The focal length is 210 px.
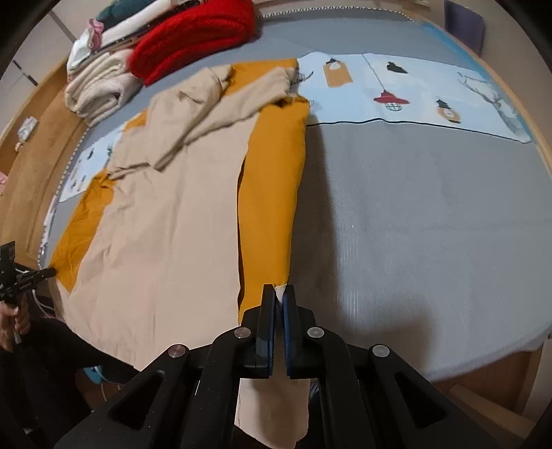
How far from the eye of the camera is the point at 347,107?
1.144 feet

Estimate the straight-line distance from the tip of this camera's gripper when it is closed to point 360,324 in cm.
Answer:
16.3

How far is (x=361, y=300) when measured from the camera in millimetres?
243

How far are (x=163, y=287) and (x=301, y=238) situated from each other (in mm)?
241

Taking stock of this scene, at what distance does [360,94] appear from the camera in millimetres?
354

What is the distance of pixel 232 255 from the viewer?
29.9 centimetres

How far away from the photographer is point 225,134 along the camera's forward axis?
1.292 feet

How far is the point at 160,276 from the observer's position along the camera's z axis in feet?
1.07

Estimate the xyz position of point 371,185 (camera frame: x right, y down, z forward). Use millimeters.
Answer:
(140, -74, 289)

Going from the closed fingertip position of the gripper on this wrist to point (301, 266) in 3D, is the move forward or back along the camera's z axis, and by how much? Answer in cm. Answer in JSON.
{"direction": "forward", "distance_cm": 14.9}

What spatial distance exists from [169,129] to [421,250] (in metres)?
0.59

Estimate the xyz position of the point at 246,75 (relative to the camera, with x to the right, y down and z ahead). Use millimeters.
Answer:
(-83, -438, 462)

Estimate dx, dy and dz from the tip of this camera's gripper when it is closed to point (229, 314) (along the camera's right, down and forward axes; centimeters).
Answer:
(-6.6, 7.2, 14.4)

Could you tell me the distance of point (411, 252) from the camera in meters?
0.24

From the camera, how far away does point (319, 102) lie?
14.59 inches

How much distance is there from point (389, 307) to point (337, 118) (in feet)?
1.08

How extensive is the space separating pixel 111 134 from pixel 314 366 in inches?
42.28

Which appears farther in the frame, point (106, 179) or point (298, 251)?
point (106, 179)

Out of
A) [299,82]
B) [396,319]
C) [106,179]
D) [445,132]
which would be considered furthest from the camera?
[106,179]

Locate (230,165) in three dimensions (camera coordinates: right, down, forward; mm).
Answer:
(-81, -121, 356)

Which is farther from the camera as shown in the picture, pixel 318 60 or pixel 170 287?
pixel 318 60

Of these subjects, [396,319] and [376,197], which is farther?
[376,197]

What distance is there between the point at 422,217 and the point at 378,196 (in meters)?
0.07

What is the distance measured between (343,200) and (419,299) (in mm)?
175

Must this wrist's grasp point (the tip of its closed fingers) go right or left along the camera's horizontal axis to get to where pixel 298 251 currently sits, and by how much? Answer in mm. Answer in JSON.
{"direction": "right", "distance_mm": 29}

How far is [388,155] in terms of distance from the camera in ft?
0.97

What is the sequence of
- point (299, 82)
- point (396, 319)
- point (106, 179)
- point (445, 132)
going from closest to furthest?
1. point (396, 319)
2. point (445, 132)
3. point (299, 82)
4. point (106, 179)
